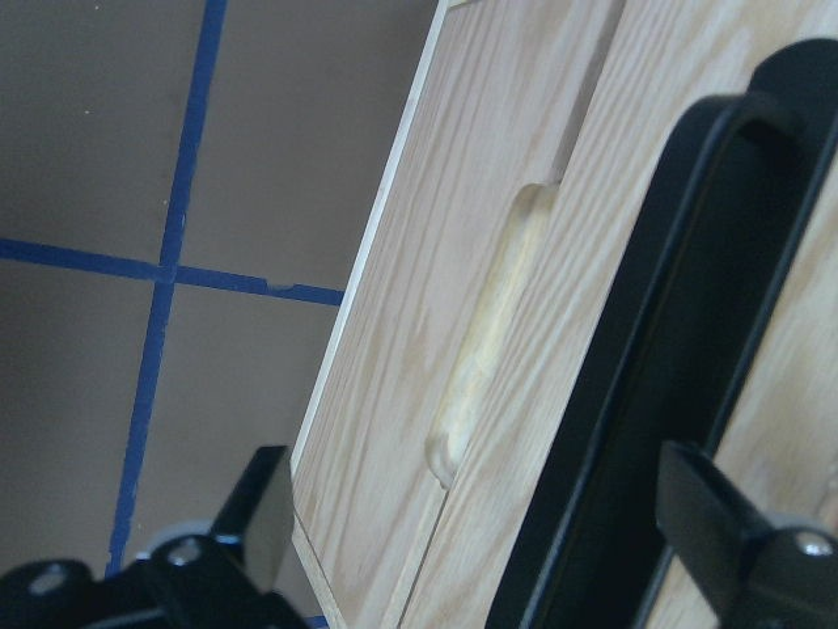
the handle at 655,367 lateral offset from jaws: Right 4cm
wrist frame vert delta from the tool axis to the handle at 655,367: Up 3cm
